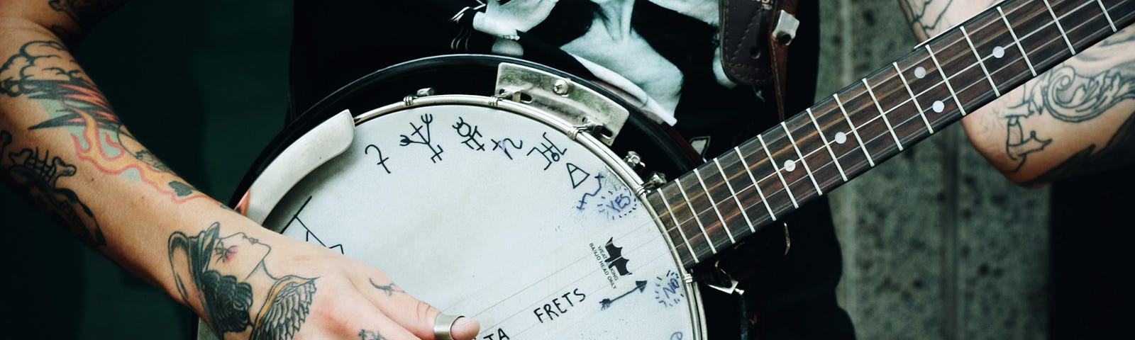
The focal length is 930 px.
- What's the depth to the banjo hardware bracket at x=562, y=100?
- Around 0.562m.
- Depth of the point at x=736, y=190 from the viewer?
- Around 0.554m.
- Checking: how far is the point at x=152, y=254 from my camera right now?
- Around 0.558m.
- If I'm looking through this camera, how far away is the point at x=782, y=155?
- Around 0.554m.
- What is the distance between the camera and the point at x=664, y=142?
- Around 0.558m.
